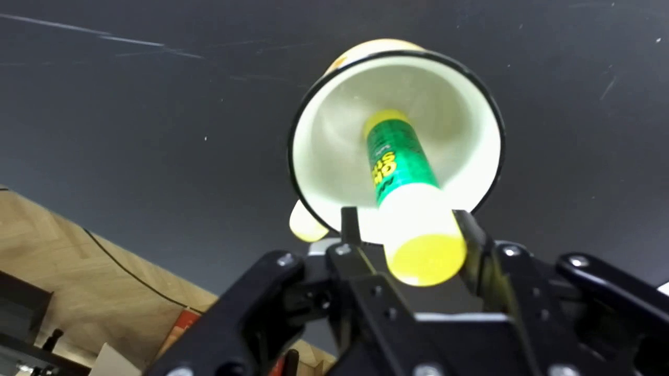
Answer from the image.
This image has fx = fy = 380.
1. What distance separates the cup at x=326, y=156 from the camera? Report lengths in inches. Leave out the unit.
8.0
2. depth from camera for the spot at pixel x=368, y=248
Report lengths in inches. Leave out the unit.
11.9
3. 10 in: is the glue stick at x=400, y=156 farther than that from the camera?
no
4. Depth to the spot at pixel x=392, y=28, please. Report lengths in inches. Leave out the unit.
8.8
